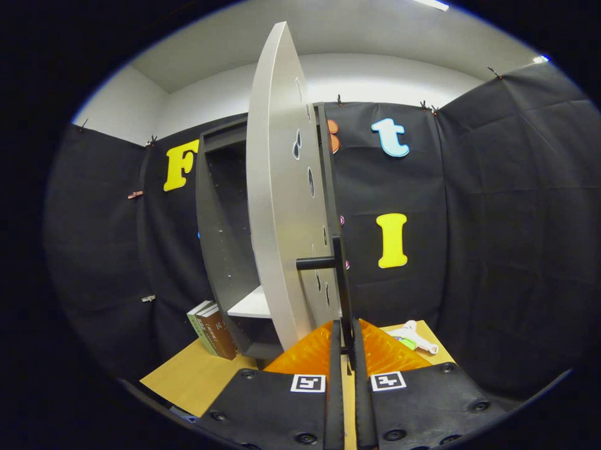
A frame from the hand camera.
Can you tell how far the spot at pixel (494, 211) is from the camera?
0.622 m.
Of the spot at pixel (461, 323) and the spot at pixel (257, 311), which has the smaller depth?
The spot at pixel (257, 311).
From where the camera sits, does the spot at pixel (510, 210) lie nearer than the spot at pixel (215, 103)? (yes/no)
Yes.
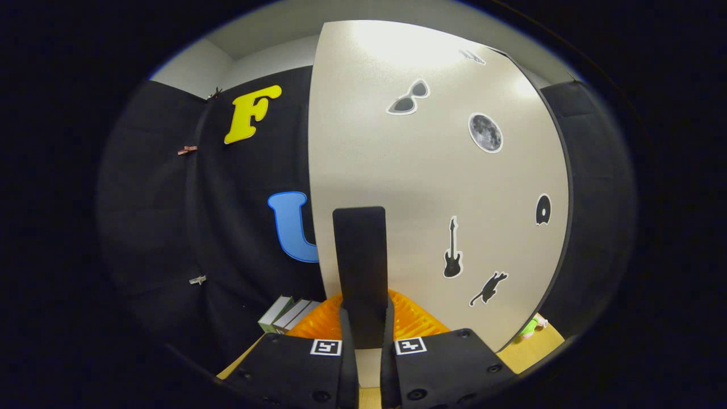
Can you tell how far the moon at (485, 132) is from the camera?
0.152 m.
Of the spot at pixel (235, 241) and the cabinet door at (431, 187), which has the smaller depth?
The cabinet door at (431, 187).
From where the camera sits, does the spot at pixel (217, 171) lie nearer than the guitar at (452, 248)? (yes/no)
No.
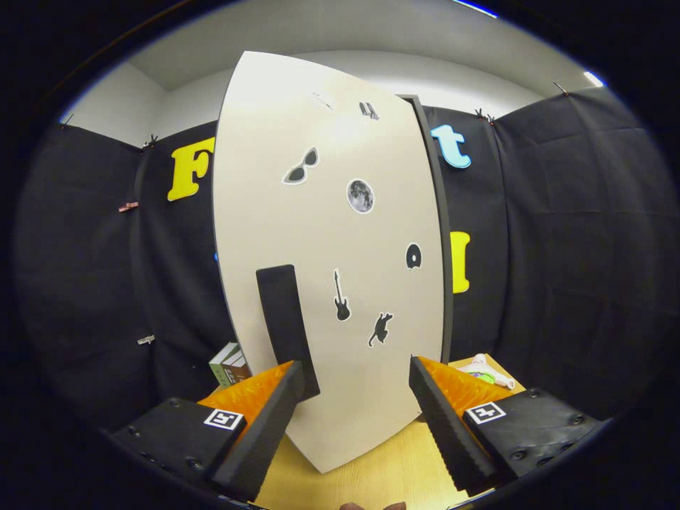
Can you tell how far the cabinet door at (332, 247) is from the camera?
0.239 m.
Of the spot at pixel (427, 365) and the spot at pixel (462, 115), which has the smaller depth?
The spot at pixel (427, 365).
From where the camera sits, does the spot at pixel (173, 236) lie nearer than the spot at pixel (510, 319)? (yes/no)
Yes.
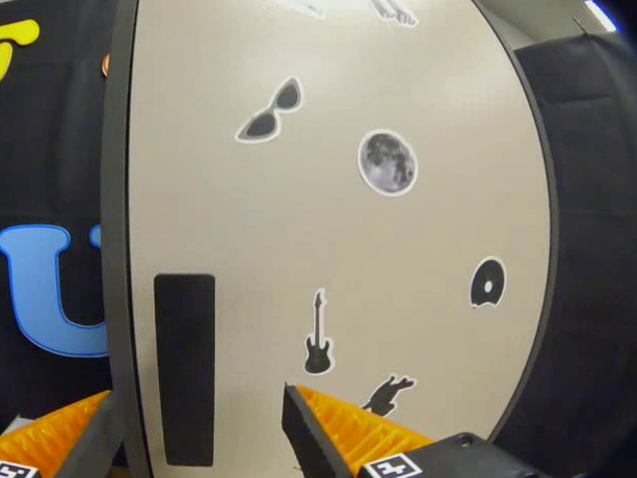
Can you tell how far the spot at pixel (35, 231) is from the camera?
0.485 m.
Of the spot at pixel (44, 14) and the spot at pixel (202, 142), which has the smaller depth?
The spot at pixel (202, 142).
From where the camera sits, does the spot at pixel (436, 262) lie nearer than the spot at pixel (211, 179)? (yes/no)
No.
